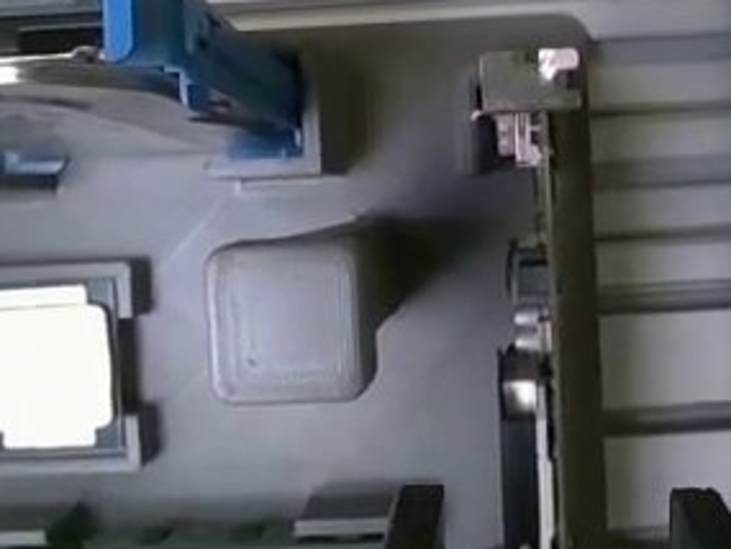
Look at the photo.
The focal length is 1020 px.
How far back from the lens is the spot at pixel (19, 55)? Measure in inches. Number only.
7.0

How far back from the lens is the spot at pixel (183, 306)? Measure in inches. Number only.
13.0

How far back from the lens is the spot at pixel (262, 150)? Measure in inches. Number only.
11.5

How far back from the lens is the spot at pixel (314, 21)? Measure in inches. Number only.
12.8

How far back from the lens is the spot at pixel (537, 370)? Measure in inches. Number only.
9.8

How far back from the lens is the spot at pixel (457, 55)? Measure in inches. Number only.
12.3

